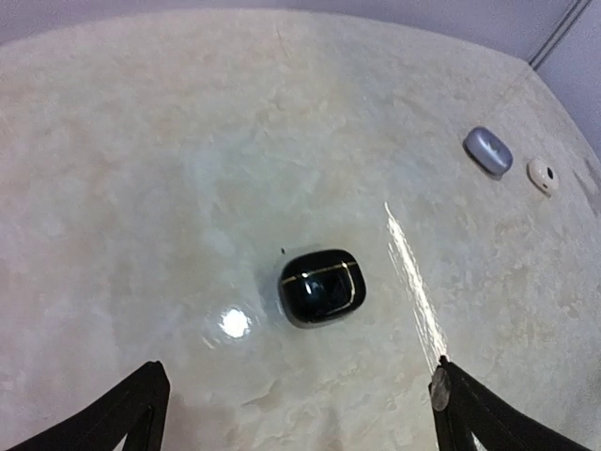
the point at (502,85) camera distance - 463 mm
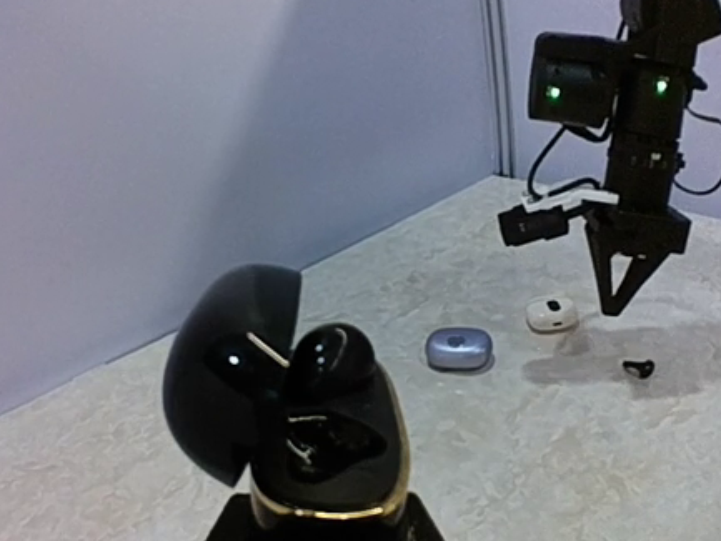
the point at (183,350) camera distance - 79 mm
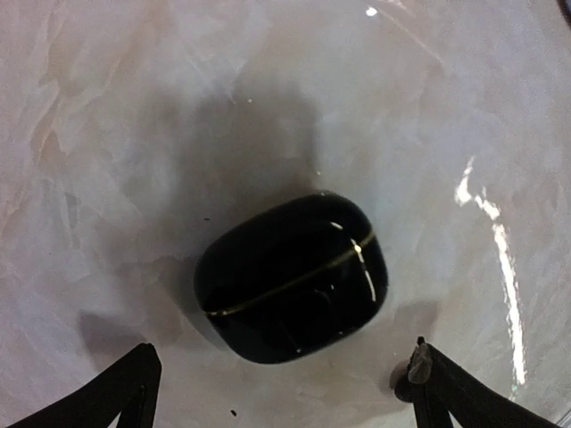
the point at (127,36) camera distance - 73 mm
